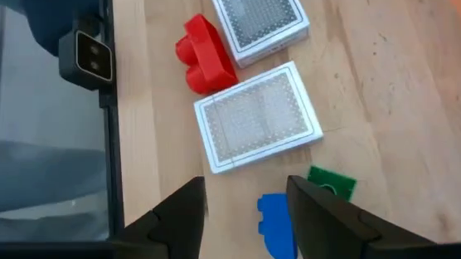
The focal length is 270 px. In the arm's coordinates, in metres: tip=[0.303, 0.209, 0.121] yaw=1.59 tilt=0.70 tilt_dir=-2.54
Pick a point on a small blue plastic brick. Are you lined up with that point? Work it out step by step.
Small blue plastic brick: at (278, 227)
Going straight down, the gripper lands at: (292, 191)
Offset right in the picture: about -0.005 m
Offset up in the picture: about -0.024 m
Picture right, in the arm's axes = (cos(yaw), sin(yaw)) = (cos(1.59), sin(1.59)) = (-0.019, 1.000)
Picture up, in the arm's axes = (-sin(yaw), cos(yaw)) = (-1.000, -0.019)
Move = offset right * picture right + offset up * picture up = -0.005 * (-0.019, 1.000) + (-0.024) * (-1.000, -0.019) = (0.024, -0.005) m
New position = tip + move = (0.303, 0.209) + (0.024, -0.005) = (0.327, 0.204) m
Length of the move = sqrt(0.024^2 + (-0.005)^2) = 0.025 m
Lined up (within 0.02 m)? 0.025 >= 0.02, so no
